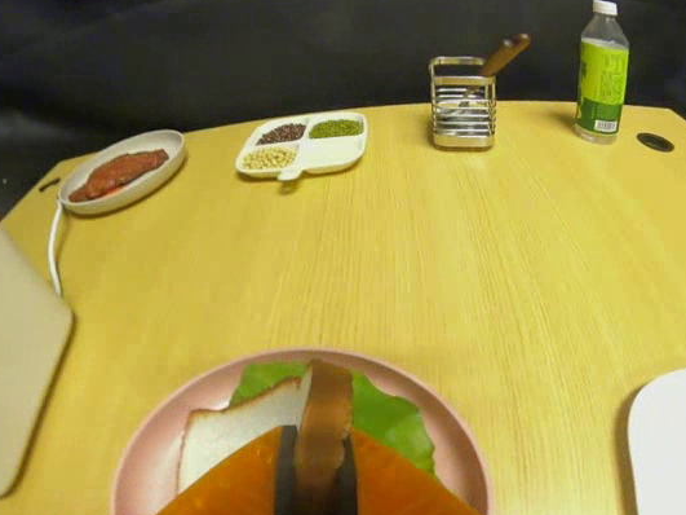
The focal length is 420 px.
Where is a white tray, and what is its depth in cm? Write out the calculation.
Pixel: (327, 155)
Edge pixels: (237, 154), (366, 138)
Apparent size = √((366 - 237)² + (154 - 138)²) = 130 px
True size ≈ 15.2 cm
Depth = focal length · true size / apparent size = 420 · 15.2 / 130 = 49.1 cm
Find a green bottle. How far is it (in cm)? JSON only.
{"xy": [602, 71], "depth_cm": 36.2}
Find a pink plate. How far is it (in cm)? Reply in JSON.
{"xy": [149, 466], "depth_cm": 18.7}
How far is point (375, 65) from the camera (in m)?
0.58
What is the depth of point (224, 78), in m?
0.60
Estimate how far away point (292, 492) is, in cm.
9.9
